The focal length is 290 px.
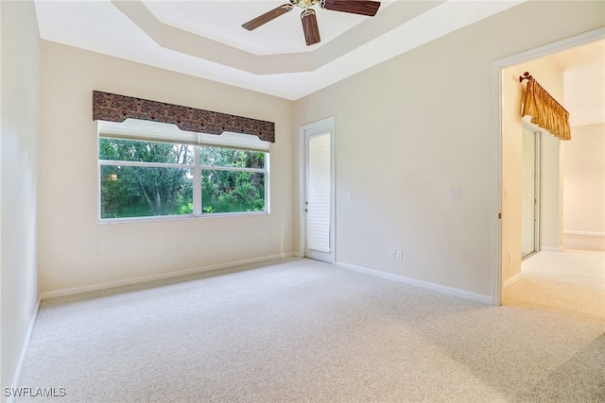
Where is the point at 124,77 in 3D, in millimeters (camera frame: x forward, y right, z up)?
(3713, -2292, 1593)

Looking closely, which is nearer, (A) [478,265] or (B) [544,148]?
(A) [478,265]

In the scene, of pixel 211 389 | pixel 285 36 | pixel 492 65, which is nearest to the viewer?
pixel 211 389

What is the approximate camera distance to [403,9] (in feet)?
9.71

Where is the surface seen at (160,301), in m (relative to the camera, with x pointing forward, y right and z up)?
(3.15, -1.55, -1.09)

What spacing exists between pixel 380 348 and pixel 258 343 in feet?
3.02

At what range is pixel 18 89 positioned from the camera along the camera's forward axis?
6.28ft

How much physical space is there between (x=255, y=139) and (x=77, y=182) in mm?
2582

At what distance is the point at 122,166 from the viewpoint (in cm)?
376

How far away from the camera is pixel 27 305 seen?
2340 mm

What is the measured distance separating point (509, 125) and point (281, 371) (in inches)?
140

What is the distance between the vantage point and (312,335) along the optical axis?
92.3 inches

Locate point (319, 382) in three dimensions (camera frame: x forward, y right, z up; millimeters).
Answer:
(1747, 100, -1099)

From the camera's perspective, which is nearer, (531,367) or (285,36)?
(531,367)

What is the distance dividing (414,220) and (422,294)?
0.90m

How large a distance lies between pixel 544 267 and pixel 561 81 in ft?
9.92

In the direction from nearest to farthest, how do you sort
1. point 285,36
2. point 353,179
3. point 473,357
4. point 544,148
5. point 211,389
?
1. point 211,389
2. point 473,357
3. point 285,36
4. point 353,179
5. point 544,148

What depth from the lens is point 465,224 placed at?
318 cm

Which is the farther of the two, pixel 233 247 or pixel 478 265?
pixel 233 247

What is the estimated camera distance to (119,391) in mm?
1683

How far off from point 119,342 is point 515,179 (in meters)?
4.48

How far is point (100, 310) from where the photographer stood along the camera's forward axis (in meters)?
2.92

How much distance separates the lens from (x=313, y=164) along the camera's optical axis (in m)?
5.19
